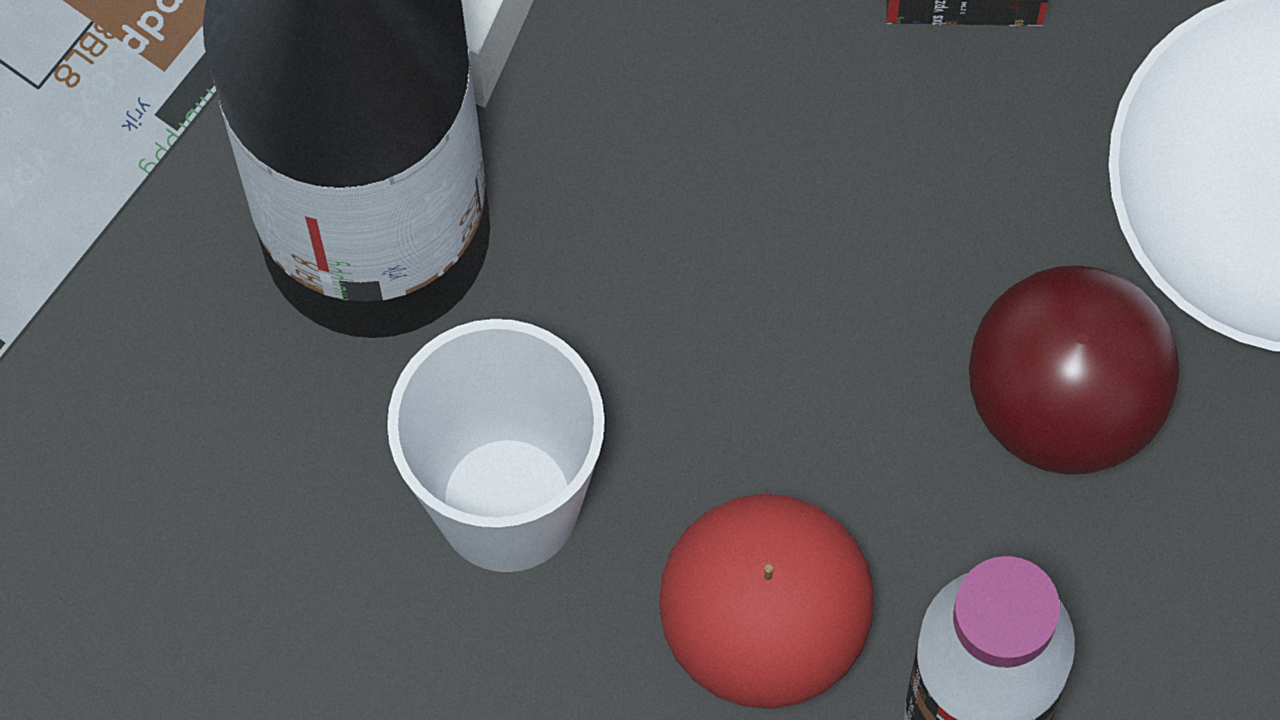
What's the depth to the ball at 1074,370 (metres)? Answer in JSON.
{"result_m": 1.40}

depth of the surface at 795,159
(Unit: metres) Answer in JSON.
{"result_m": 1.49}

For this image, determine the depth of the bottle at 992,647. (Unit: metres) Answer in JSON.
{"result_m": 1.29}

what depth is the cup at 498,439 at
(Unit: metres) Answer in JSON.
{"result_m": 1.46}

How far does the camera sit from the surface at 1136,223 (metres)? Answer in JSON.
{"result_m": 1.46}

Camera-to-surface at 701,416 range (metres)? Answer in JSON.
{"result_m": 1.47}

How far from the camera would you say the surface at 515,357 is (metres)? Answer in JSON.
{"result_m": 1.40}

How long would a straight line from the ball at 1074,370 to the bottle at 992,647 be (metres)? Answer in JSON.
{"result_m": 0.14}

